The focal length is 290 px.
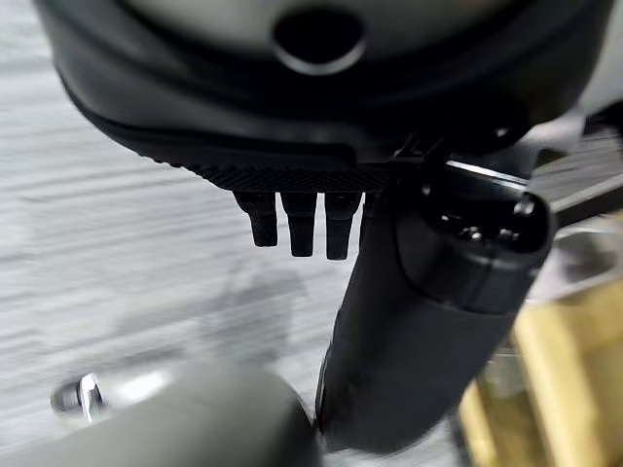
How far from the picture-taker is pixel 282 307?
0.550m

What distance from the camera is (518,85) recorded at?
0.145ft

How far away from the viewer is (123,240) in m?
0.517

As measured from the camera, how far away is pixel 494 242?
48 millimetres

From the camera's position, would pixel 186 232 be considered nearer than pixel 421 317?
No

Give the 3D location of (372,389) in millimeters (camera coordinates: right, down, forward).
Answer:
(11, 34, 69)

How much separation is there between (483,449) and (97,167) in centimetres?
84.2

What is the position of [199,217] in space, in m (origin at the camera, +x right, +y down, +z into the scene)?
(-0.238, -0.053, 0.552)

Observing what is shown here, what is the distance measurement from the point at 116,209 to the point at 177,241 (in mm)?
118

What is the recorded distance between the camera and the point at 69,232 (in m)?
0.499

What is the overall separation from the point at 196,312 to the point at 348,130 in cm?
53.9

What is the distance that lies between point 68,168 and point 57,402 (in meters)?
0.384

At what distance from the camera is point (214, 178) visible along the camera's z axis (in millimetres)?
78

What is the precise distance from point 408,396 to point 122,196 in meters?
0.615

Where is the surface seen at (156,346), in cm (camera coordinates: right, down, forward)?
(-28.6, 17.0, 49.6)

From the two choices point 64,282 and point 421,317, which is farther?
point 64,282

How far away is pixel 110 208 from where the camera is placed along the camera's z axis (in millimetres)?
521

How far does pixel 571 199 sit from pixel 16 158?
0.805 m

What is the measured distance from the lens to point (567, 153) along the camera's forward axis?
5.2 centimetres

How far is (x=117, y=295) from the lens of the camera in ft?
1.636
